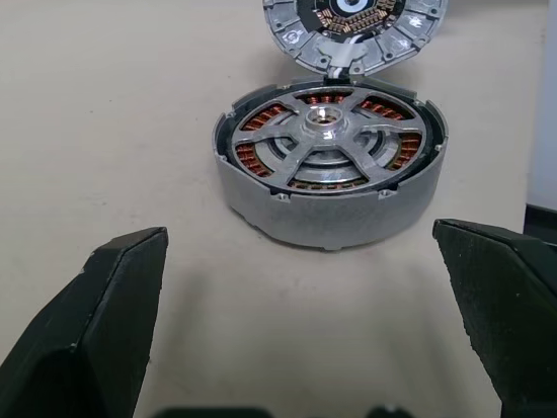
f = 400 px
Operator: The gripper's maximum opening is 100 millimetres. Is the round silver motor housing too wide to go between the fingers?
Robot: No.
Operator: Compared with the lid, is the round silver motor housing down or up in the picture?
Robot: Down.
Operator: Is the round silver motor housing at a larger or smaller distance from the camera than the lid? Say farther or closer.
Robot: Closer.
